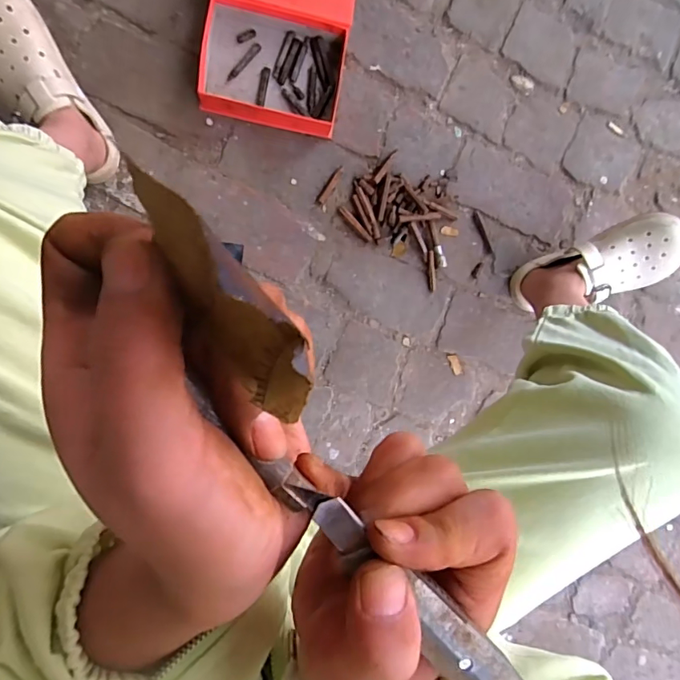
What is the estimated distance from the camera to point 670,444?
36.8 cm

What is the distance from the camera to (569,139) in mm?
840

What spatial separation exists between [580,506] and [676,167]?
0.788 metres

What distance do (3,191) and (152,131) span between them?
395 mm

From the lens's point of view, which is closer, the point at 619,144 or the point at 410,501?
the point at 410,501

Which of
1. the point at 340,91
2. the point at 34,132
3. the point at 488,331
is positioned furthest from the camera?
the point at 488,331

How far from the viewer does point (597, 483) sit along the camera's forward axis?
37.8cm

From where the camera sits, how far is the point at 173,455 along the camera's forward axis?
0.117 meters

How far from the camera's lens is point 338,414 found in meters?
0.804

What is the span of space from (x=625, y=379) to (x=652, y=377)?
2.0cm

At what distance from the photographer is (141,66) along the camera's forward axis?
2.401ft

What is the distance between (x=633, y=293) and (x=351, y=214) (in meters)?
0.557

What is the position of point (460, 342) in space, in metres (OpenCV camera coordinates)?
(0.209, 0.003, 0.824)

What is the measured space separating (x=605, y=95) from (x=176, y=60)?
734 mm

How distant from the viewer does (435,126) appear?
31.62 inches

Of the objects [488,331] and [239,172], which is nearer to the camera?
[239,172]

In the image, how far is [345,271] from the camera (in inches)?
31.19

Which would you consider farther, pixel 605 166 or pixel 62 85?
pixel 605 166

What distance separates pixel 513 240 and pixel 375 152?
0.282 metres

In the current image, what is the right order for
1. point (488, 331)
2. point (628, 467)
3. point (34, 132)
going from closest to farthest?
point (628, 467), point (34, 132), point (488, 331)

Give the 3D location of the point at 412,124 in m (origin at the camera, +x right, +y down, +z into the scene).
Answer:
(0.121, -0.359, 0.796)

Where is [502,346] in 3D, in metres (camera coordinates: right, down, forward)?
(0.286, 0.011, 0.841)

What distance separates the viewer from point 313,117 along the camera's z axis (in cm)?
75.5
